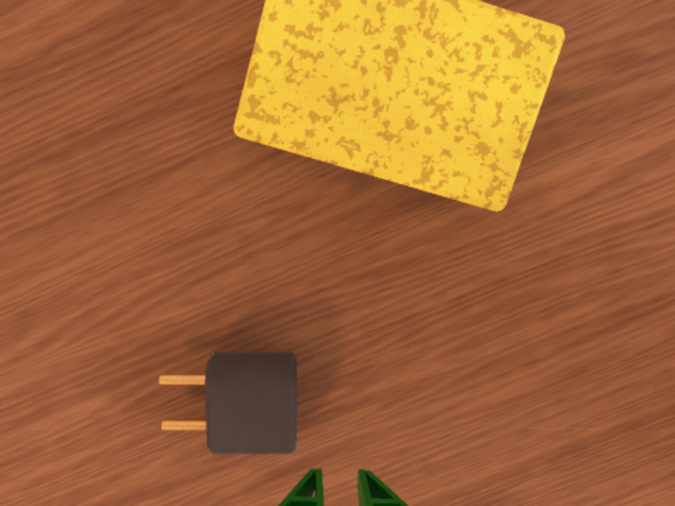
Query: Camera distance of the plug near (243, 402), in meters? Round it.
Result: The plug near (243, 402) sits about 0.20m away.
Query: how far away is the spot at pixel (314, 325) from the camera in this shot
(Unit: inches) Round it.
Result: Around 9in.
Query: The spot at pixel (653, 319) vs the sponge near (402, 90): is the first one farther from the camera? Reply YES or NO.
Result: YES.
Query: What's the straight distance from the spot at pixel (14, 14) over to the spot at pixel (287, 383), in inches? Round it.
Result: 6in
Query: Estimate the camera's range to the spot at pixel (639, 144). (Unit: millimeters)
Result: Around 212mm.
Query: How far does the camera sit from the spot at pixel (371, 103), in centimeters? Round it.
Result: Roughly 17cm.
